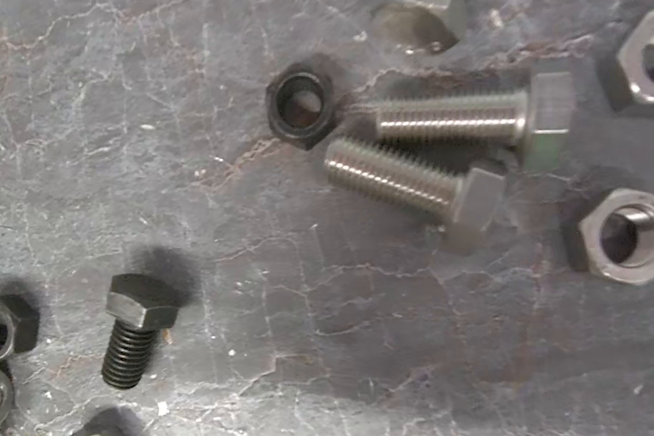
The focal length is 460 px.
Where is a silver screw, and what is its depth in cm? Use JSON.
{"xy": [371, 169], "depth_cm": 13.4}
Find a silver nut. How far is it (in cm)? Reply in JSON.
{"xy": [629, 231], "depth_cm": 13.5}
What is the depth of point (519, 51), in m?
0.140
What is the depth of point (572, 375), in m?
0.141
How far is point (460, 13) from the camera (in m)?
0.127
